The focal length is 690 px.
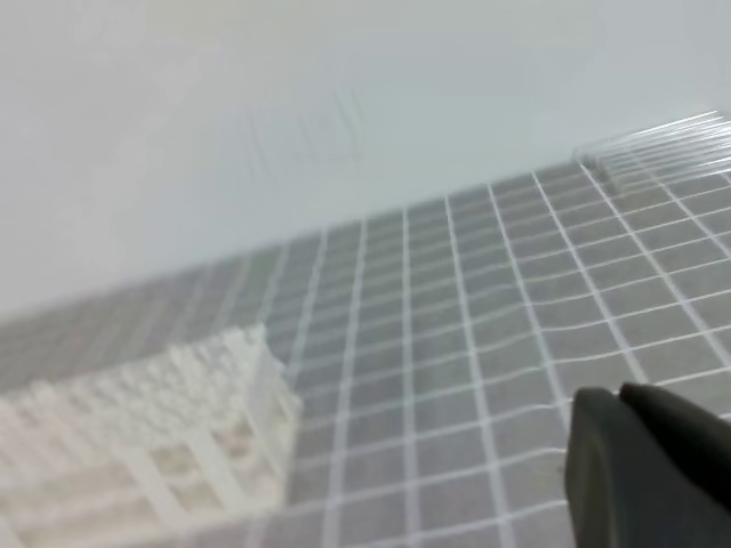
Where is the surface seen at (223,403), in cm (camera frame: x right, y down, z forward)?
(-7.6, 6.5, 41.0)

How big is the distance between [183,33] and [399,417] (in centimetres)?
47.8

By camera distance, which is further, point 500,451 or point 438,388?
point 438,388

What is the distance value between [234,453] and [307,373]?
0.455 ft

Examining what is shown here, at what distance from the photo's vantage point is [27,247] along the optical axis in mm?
846

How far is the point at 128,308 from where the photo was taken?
788mm

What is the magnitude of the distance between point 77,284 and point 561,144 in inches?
23.38

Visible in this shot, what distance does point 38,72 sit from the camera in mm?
742

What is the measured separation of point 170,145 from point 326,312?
296 millimetres

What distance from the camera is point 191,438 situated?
391 millimetres

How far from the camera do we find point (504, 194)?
71.4 centimetres

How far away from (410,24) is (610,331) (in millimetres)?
391

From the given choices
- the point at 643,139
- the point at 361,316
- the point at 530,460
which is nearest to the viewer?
the point at 530,460

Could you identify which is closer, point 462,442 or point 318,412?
point 462,442

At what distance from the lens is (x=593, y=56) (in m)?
0.694

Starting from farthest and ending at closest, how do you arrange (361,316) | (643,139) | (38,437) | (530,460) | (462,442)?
(643,139), (361,316), (38,437), (462,442), (530,460)

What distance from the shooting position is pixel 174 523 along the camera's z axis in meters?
0.424

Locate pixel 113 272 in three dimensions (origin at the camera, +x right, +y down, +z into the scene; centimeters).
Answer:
(-29.3, -2.6, 85.3)

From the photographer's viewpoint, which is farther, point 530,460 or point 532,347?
point 532,347

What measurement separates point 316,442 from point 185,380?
95mm

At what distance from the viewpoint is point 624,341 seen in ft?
1.444

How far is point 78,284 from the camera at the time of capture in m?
0.865

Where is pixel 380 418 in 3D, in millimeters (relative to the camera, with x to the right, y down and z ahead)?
(18, 82, 455)
